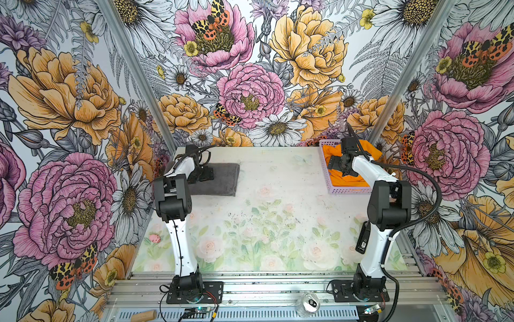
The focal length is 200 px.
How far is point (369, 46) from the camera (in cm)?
84.9
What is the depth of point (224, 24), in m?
0.79
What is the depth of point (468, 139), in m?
0.67
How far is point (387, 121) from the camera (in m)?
1.09
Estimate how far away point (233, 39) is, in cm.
83.4
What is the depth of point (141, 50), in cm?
84.9
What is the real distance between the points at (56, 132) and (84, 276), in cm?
45.0
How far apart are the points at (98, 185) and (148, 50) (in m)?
0.57
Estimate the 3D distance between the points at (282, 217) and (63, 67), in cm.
91.5
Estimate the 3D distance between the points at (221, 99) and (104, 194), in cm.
64.1
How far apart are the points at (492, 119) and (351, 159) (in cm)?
40.0
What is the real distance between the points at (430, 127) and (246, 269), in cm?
93.2
